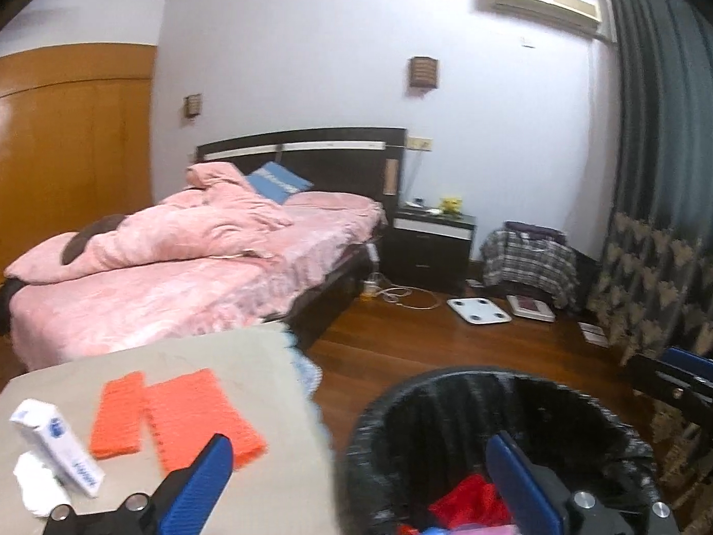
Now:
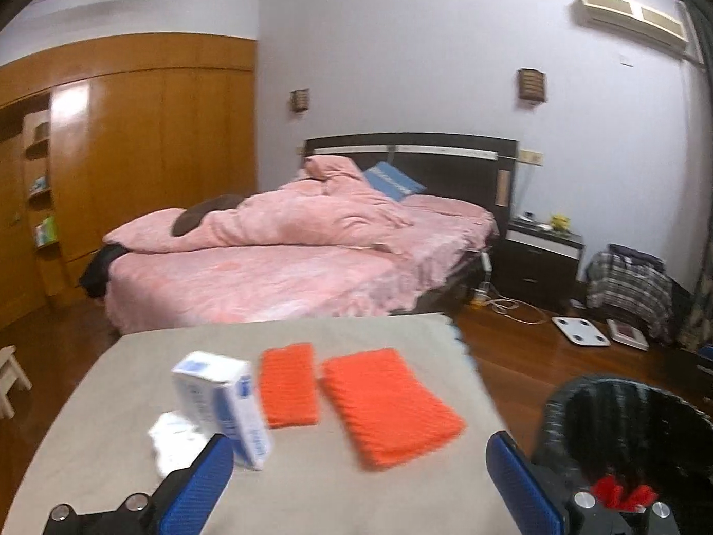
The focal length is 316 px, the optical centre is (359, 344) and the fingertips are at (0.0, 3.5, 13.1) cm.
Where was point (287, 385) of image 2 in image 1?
[119, 415]
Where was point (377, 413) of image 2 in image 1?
[184, 438]
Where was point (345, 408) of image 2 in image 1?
[159, 435]
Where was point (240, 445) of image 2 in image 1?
[71, 477]
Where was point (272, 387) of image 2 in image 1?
[107, 419]
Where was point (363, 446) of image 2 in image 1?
[168, 471]
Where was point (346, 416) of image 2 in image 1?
[160, 442]
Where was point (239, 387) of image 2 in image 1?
[51, 429]
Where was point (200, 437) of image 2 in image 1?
[49, 471]
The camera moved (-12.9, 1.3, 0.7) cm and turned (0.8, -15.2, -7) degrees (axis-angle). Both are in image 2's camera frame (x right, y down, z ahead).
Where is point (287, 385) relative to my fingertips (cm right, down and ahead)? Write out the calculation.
Same point in image 1: (119, 415)
Lens distortion: too large to triangulate
Estimated depth ≈ 34.0 cm
Right of the camera ≈ -7.9 cm
Down from the camera ≈ 4.5 cm
Offset = (right, down, depth) − fingertips = (-7.9, 4.5, 34.0) − (0.0, 3.5, 13.1) = (-7.9, 1.0, 20.9) cm
Between the fingers? no
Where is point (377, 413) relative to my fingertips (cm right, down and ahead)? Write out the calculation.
Same point in image 1: (184, 438)
Lens distortion: too large to triangulate
Estimated depth ≈ 29.8 cm
Right of the camera ≈ 1.7 cm
Down from the camera ≈ 6.7 cm
Offset = (right, down, depth) − fingertips = (1.7, 6.7, 29.8) − (0.0, 3.5, 13.1) = (1.7, 3.2, 16.7) cm
Between the fingers? no
